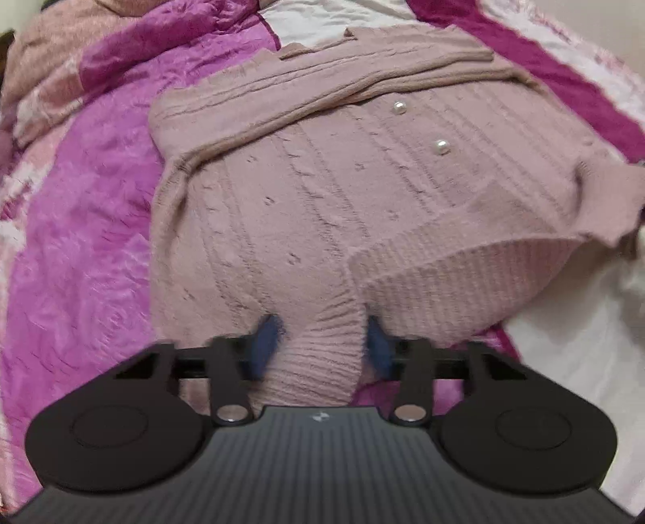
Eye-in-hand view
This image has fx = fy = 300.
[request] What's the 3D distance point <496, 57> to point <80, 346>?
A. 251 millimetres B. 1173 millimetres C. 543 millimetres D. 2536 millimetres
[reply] C
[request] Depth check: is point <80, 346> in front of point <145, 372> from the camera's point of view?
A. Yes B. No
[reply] B
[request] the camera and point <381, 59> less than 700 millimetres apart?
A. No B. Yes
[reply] B
